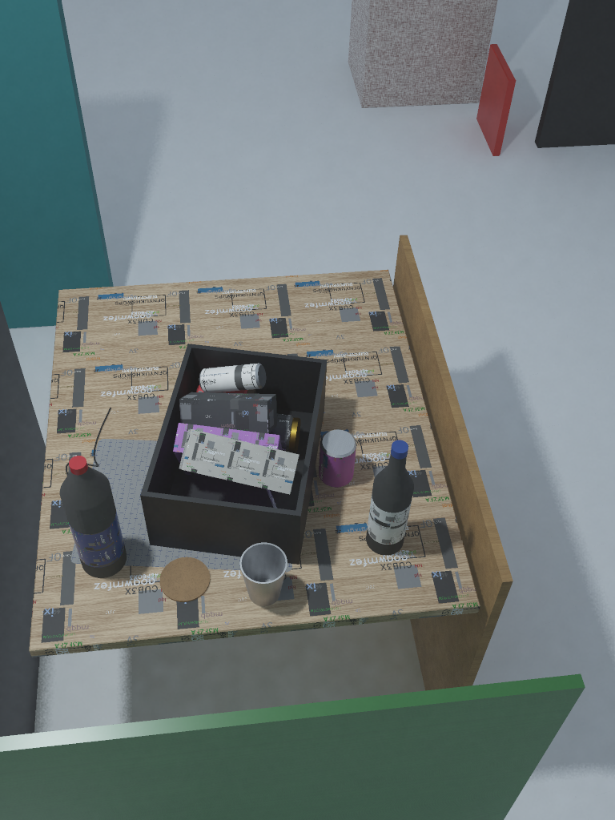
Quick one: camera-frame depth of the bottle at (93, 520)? 1.61 meters
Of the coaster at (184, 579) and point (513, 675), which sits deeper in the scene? point (513, 675)
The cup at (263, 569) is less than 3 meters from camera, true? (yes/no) yes
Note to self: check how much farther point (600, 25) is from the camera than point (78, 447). 1.72 meters
